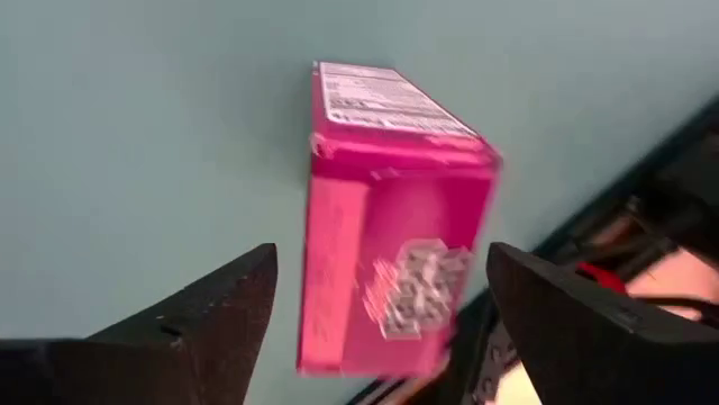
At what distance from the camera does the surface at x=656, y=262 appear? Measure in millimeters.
217 mm
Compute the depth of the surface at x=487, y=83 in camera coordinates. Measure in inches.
7.2 in
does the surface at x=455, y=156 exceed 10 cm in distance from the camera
no
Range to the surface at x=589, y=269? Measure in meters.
0.214 m
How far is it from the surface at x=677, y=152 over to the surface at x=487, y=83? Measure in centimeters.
11.5 cm
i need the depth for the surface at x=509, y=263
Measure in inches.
3.7 in
